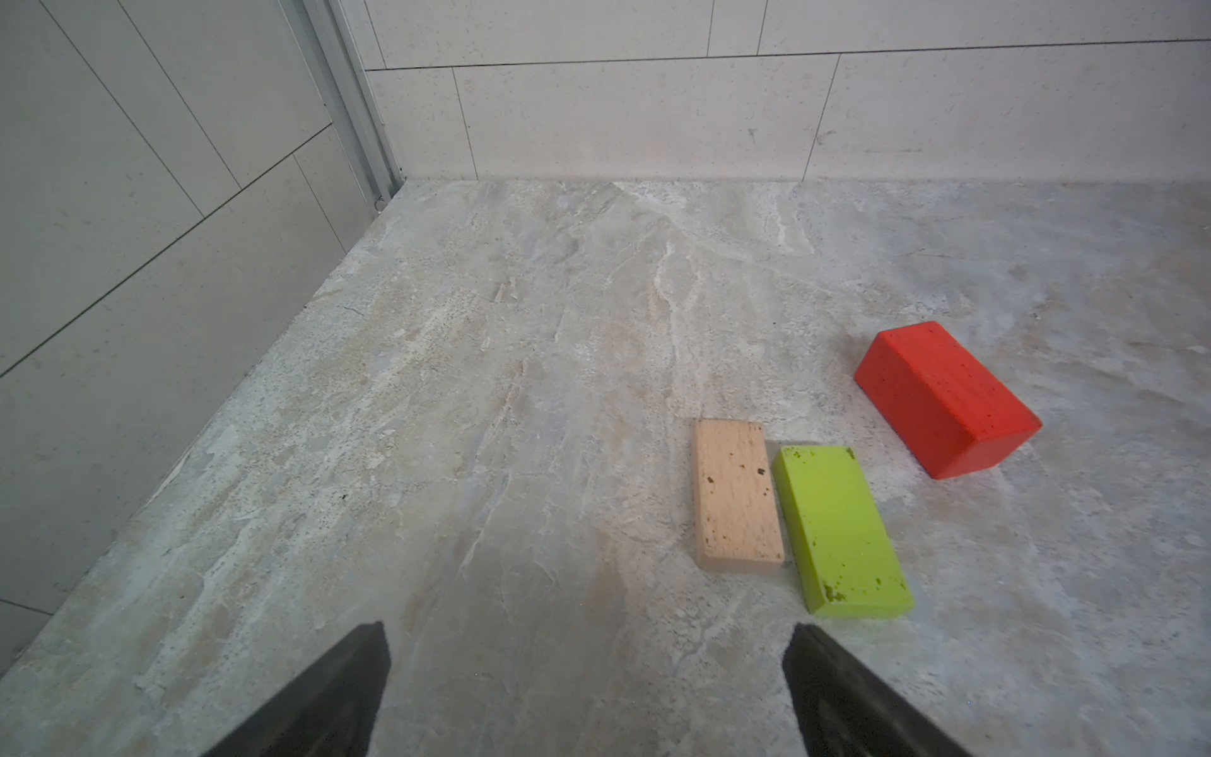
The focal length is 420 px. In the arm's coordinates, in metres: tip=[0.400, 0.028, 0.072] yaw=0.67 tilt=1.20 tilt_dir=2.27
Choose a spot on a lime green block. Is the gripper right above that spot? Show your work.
Lime green block: pixel (842, 530)
Where the gripper would land: (595, 704)
Error right in the picture ≈ 0.096 m
Error up in the picture ≈ 0.047 m
Picture right, in the arm's axes = (cos(yaw), sin(yaw)) = (cos(0.67), sin(0.67)) = (0.784, 0.621)
Picture up, in the arm's axes = (-sin(yaw), cos(yaw)) = (-0.621, 0.784)
Move = error right · picture right + error up · picture up = 0.096 · (0.784, 0.621) + 0.047 · (-0.621, 0.784) = (0.046, 0.096) m
New position = tip + move = (0.400, 0.028) + (0.046, 0.096) = (0.446, 0.124) m
Distance to move = √(0.046² + 0.096²) = 0.106 m
Lined up (within 0.02 m)? 0.106 ≥ 0.02, so no
